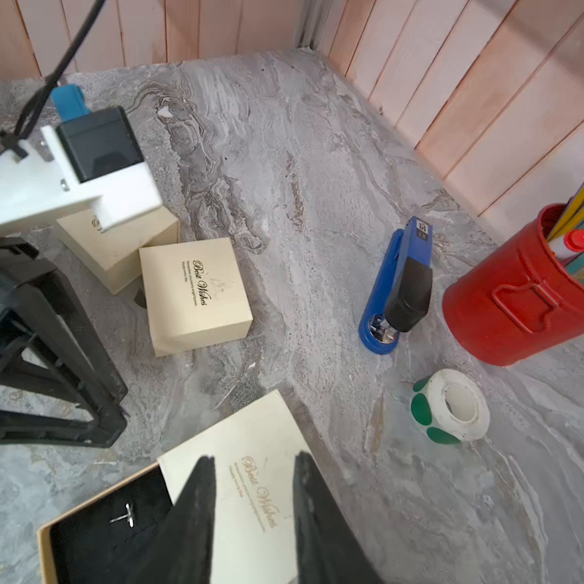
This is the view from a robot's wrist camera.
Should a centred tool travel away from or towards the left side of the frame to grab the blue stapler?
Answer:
away from
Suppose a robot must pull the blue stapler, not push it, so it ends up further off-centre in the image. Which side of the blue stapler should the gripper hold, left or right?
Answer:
right
